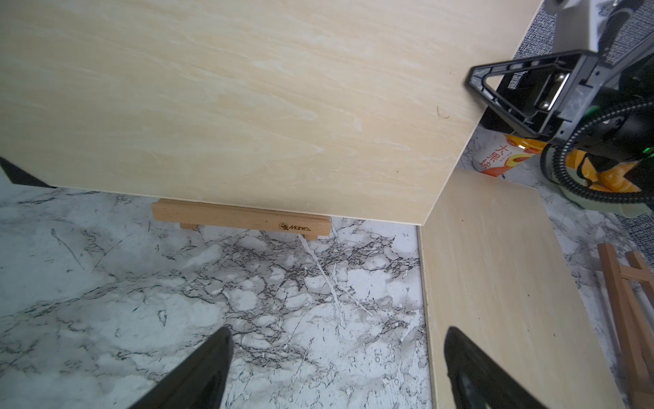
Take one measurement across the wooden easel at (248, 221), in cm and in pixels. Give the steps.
True size ≈ 19.3 cm
Edge pixels: (152, 211), (330, 230)
Apparent size = √((330 − 152)² + (230 − 211)²) = 179 px
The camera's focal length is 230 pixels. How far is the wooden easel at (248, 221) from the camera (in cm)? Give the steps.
Depth = focal length × true size ÷ apparent size = 230 × 19.3 ÷ 179 = 24.8 cm
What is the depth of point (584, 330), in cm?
36.4
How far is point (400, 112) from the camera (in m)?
0.232
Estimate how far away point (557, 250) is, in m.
0.428
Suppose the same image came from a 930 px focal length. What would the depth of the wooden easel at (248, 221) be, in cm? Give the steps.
Depth = focal length × true size ÷ apparent size = 930 × 19.3 ÷ 179 = 100.3 cm
